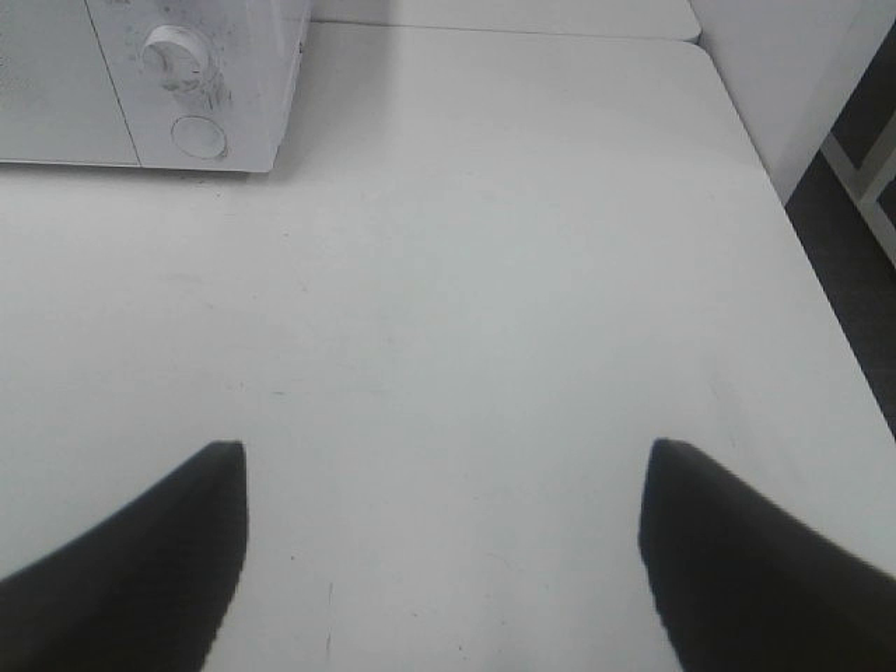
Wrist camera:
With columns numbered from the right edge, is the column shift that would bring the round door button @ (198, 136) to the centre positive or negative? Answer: negative
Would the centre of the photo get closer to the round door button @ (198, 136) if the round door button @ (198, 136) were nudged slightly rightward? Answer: yes
